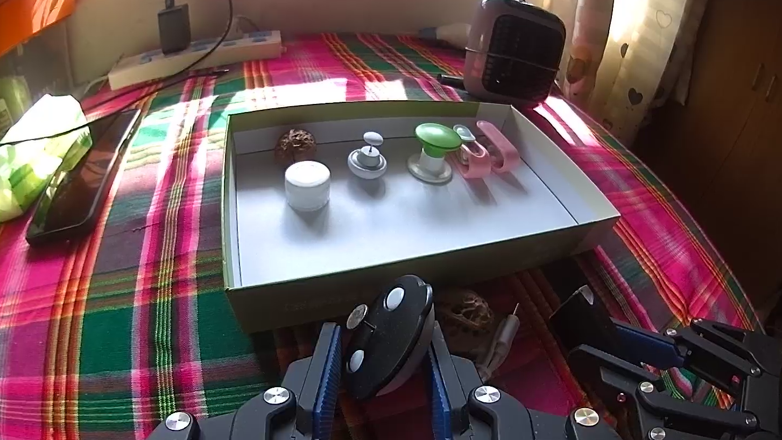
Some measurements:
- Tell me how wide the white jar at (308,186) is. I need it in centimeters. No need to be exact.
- Maybe 3 cm.
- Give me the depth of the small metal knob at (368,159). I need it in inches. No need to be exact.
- I'd say 8 in.
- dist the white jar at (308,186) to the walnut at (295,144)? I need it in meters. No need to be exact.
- I get 0.04 m.
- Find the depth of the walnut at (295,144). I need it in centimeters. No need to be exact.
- Its depth is about 20 cm.
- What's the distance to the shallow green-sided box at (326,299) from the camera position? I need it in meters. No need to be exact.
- I'd estimate 0.14 m.
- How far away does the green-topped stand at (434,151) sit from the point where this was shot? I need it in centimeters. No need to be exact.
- Estimated at 22 cm.
